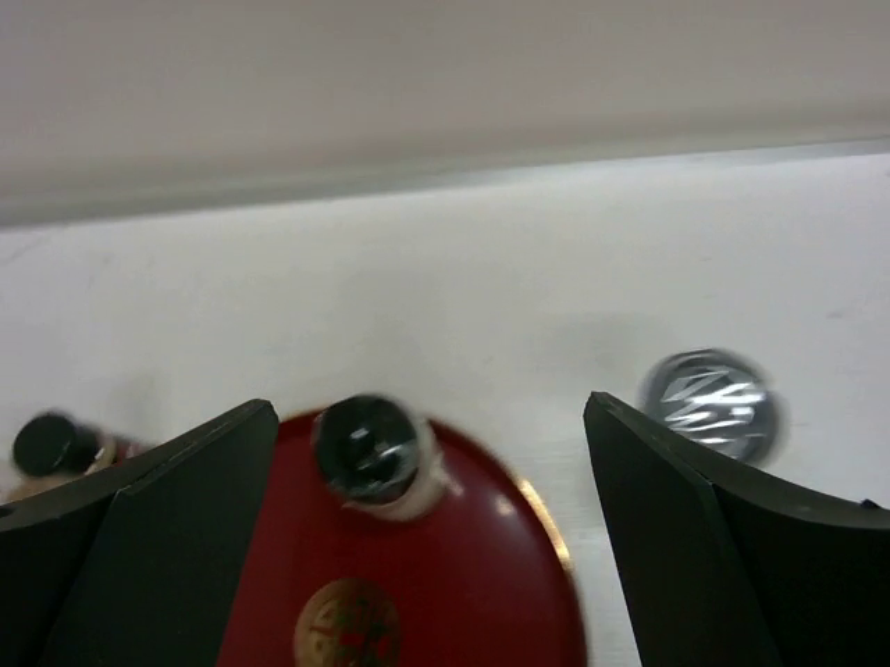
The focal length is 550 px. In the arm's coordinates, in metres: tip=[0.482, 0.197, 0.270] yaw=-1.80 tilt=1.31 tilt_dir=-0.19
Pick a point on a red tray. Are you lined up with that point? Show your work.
Red tray: at (467, 584)
Where the gripper would land if lowered straight down: (493, 518)
Gap right in the picture ≈ -0.018 m
Gap up in the picture ≈ -0.040 m
Picture right, in the arm's axes = (cos(yaw), sin(yaw)) = (cos(-1.80), sin(-1.80)) = (-0.227, -0.974)
Picture up, in the arm's axes = (-sin(yaw), cos(yaw)) = (0.974, -0.227)
Move = gap right × picture right + gap up × picture up = -0.018 × (-0.227, -0.974) + (-0.040) × (0.974, -0.227) = (-0.035, 0.027) m
Target = tip + move = (0.482, 0.197) + (-0.035, 0.027) = (0.447, 0.224) m
Length of the move = √((-0.035)² + 0.027²) = 0.044 m
Lined up (within 0.02 m)? 0.044 ≥ 0.02, so no
